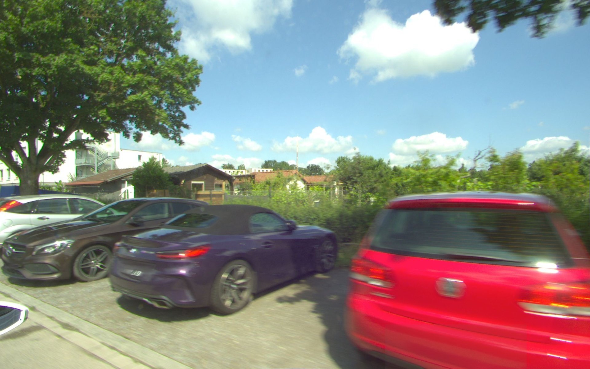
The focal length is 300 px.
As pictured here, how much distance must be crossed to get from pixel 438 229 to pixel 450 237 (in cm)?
22

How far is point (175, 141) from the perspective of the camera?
11618 mm

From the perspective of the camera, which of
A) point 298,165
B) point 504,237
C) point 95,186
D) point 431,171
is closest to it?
point 504,237

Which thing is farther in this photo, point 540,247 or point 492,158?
point 492,158

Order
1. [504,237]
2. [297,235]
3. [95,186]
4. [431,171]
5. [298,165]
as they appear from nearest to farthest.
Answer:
[504,237] < [297,235] < [431,171] < [95,186] < [298,165]

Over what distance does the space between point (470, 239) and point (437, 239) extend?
750 millimetres

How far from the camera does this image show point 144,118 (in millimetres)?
10025

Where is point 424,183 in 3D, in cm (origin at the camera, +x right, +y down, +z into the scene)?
(465, -23, 1084)

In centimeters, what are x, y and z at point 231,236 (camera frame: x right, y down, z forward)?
(-85, 59, 399)

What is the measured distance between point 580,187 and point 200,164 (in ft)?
58.0

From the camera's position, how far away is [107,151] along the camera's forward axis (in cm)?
5345

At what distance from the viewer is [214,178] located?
744 inches

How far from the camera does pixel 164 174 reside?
52.0 feet

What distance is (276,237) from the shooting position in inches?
180

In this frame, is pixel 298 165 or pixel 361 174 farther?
pixel 298 165

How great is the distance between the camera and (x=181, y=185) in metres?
16.8

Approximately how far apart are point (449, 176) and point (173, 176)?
13.4 metres

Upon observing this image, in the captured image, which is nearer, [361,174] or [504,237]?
[504,237]

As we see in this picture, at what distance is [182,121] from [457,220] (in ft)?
38.9

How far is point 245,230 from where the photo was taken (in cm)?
430

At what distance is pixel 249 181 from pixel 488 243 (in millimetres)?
22818

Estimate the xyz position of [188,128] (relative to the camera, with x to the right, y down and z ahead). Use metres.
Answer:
(-4.32, -2.38, 12.22)

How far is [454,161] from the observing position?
9.95m
